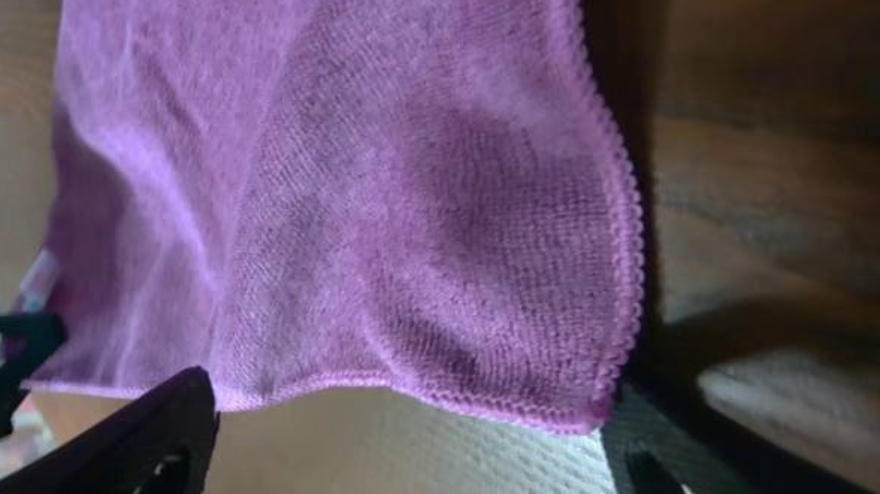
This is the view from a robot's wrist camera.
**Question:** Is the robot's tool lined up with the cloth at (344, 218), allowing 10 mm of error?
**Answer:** No.

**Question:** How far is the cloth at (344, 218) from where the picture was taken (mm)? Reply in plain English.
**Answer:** The estimated depth of the cloth at (344, 218) from the camera is 131 mm.

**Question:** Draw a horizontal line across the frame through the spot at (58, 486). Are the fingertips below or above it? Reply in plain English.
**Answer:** The fingertips appear above the spot at (58, 486) in the frame.

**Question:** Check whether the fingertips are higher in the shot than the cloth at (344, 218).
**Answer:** No.

